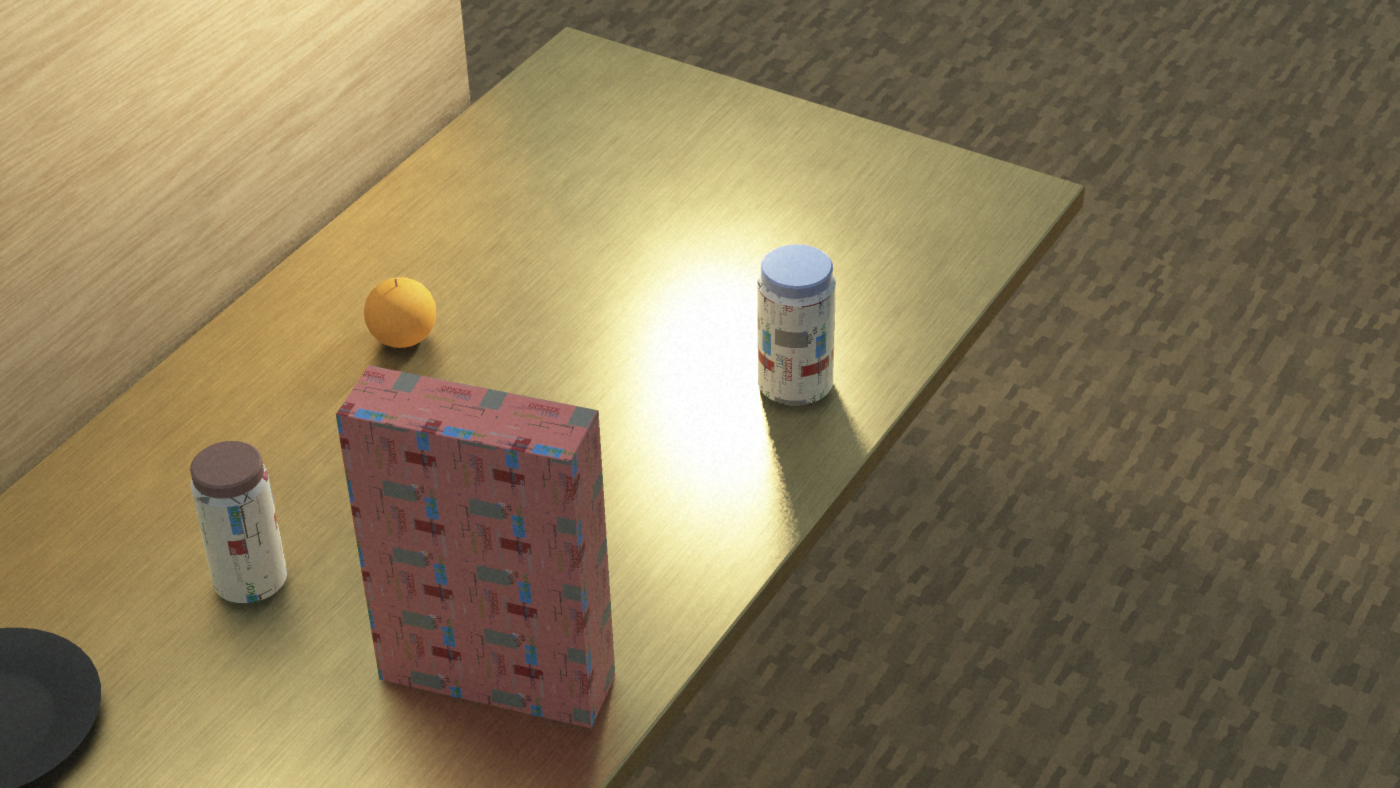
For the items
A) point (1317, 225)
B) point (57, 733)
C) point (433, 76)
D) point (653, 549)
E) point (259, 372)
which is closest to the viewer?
point (57, 733)

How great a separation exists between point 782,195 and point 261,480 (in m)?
0.74

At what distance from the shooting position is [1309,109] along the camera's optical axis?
4087mm

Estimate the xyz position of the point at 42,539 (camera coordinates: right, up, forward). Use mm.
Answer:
(-592, -131, 2012)

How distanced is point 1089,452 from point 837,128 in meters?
1.07

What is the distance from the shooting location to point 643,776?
2.92 meters

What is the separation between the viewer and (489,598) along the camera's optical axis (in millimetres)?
1764

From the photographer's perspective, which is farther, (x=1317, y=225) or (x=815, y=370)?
(x=1317, y=225)

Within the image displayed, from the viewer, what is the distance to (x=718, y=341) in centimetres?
220.9

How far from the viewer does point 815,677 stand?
3.05 metres

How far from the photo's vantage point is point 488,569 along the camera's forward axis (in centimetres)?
174.2

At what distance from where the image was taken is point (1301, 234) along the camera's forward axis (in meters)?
3.80

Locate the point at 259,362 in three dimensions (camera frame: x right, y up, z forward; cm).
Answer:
(-43.3, 3.1, 219.7)

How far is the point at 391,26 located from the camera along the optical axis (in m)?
2.64

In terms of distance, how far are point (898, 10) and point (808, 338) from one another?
242.6 centimetres

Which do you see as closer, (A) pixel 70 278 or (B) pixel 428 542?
(B) pixel 428 542

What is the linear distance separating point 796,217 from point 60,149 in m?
0.75

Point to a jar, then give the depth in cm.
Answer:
(795, 324), 206.1 cm
